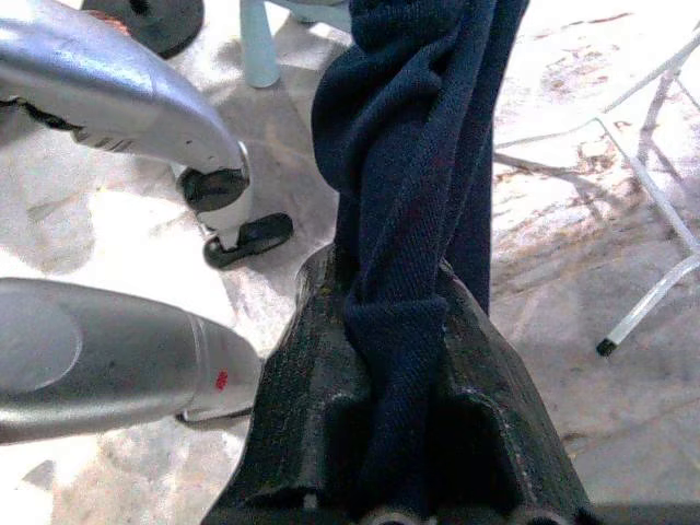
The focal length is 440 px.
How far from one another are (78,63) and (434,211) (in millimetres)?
348

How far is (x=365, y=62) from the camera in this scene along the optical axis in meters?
0.08

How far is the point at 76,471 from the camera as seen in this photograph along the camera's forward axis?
2.484ft

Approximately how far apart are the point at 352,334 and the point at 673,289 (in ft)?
3.42

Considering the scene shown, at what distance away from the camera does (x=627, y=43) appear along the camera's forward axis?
1.07 metres

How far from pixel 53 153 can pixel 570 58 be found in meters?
1.21

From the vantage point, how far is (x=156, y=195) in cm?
95.4

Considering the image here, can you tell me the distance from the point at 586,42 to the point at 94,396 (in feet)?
4.08

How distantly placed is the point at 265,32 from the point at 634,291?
0.89 metres

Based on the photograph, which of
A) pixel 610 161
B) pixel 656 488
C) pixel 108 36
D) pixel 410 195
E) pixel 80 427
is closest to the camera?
pixel 410 195

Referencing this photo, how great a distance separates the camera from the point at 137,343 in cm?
29.3

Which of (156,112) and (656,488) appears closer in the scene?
(156,112)

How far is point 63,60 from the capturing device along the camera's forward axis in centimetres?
30.6

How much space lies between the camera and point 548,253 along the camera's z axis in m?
0.90

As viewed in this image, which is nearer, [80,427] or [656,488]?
[80,427]

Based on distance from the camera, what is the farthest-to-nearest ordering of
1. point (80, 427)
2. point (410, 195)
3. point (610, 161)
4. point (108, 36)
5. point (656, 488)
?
point (610, 161)
point (656, 488)
point (108, 36)
point (80, 427)
point (410, 195)

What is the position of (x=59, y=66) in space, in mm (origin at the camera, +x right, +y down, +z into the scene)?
(-199, -131, 304)

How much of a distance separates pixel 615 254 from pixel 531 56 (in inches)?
19.89

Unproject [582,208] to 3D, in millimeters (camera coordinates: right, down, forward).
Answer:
(490, -105, 934)

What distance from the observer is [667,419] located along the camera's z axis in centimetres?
80.9

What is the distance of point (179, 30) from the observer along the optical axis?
1.03 metres

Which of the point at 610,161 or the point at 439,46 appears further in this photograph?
the point at 610,161

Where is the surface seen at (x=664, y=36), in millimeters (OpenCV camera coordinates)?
(766, -539, 1085)
